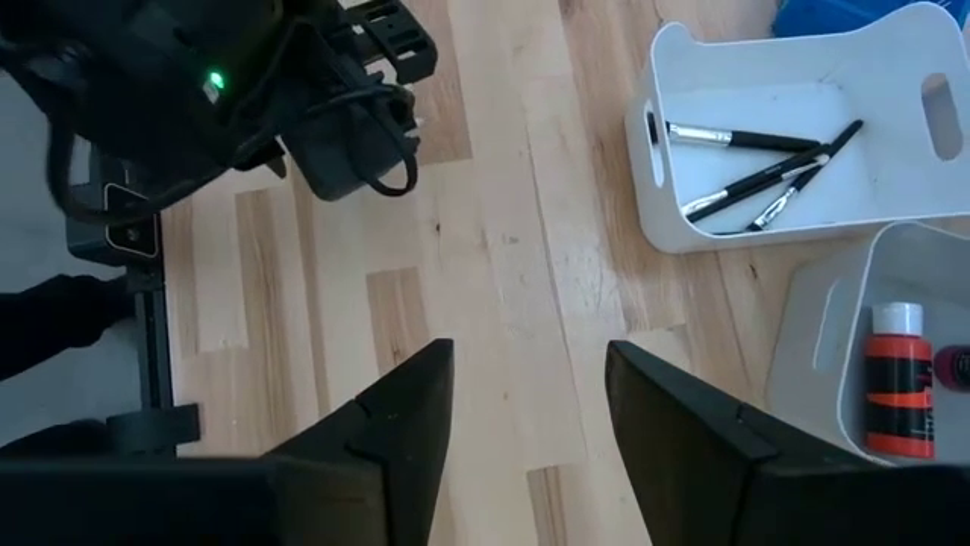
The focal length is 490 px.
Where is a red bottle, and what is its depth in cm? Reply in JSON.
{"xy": [898, 348], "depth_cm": 32.2}
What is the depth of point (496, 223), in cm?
36.1
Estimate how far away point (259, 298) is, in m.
0.348
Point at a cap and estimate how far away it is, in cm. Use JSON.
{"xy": [898, 317], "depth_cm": 32.8}
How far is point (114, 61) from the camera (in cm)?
13.6
